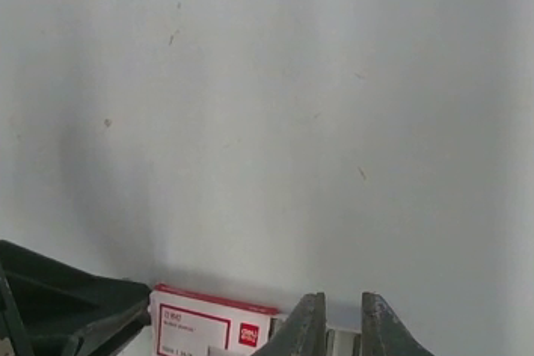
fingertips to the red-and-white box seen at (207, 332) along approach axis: 63 mm
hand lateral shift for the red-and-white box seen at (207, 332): left: 66 mm
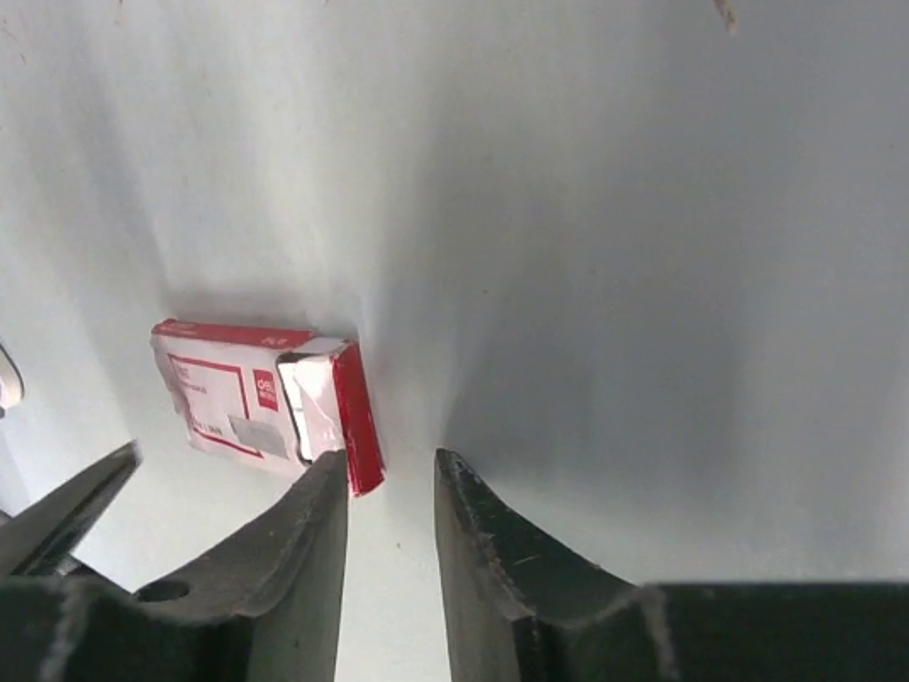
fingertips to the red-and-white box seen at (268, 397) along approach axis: 27 mm
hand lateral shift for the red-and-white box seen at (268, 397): left: 32 mm
